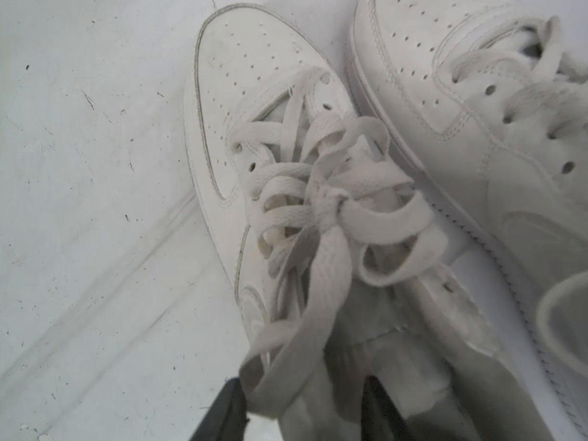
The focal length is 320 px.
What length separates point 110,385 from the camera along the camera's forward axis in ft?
0.649

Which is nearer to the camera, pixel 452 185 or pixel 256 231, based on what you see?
pixel 256 231

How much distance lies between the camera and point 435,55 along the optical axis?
13.8 centimetres

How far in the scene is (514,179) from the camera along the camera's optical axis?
115 mm

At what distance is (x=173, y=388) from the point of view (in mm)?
192

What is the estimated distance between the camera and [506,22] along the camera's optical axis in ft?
0.423

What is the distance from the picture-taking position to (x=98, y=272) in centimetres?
21.1

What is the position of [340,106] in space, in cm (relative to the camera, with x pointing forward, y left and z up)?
(13.7, -2.0, 4.6)

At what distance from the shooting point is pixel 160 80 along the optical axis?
22.7 cm

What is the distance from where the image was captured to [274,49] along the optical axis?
0.502 feet

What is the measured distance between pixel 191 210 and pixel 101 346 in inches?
3.67

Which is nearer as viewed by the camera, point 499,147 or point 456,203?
point 499,147

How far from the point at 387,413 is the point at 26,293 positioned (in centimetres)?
23.8

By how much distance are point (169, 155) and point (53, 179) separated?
85 mm

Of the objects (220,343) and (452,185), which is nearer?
(452,185)

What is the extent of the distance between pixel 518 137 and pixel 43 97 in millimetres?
297

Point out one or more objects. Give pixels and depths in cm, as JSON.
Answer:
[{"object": "white shoe", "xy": [244, 86], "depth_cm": 15.1}]

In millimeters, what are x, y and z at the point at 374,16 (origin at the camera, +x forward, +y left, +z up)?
(157, -40, 96)
